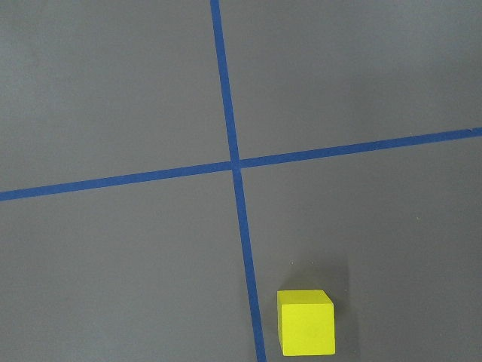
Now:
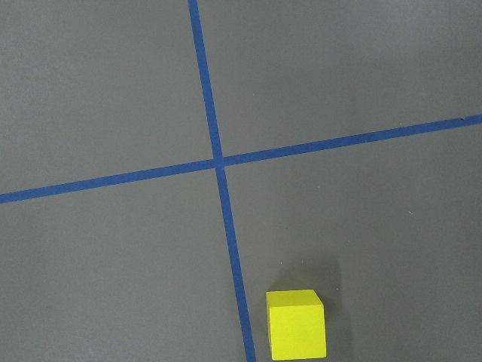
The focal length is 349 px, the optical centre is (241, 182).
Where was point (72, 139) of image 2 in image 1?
[96, 138]
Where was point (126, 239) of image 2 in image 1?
[144, 235]
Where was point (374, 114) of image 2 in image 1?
[386, 123]
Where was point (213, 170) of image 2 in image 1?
[230, 171]
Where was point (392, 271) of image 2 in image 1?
[399, 274]
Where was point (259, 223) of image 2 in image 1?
[272, 224]
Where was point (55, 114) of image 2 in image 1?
[80, 113]
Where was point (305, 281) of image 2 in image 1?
[315, 282]
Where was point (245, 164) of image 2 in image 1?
[260, 166]
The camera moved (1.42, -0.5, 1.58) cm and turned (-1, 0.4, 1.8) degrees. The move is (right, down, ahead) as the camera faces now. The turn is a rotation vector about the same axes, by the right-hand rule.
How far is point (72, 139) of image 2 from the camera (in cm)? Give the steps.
Same point in image 1: (96, 138)
Lens distortion: small
With the camera's turn undone = (96, 138) rotated by (1, -0.4, -1.8) degrees = (91, 136)
Disparity in x = 91 - 72 = 19 px
Pixels from centre = 91 - 241 = -150 px
Depth = (focal length · move right - pixels from centre · move ahead) / disparity = (349 · 1.42 - (-150) · 1.58) / 19 = (495.58 - (-237)) / 19 = 732.58 / 19 = 38.6 cm
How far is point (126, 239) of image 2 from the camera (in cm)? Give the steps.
Same point in image 1: (144, 235)
Lens distortion: small
With the camera's turn undone = (144, 235) rotated by (1, -0.4, -1.8) degrees = (143, 232)
Disparity in x = 143 - 126 = 17 px
Pixels from centre = 143 - 241 = -98 px
Depth = (focal length · move right - pixels from centre · move ahead) / disparity = (349 · 1.42 - (-98) · 1.58) / 17 = (495.58 - (-154.84)) / 17 = 650.42 / 17 = 38.3 cm
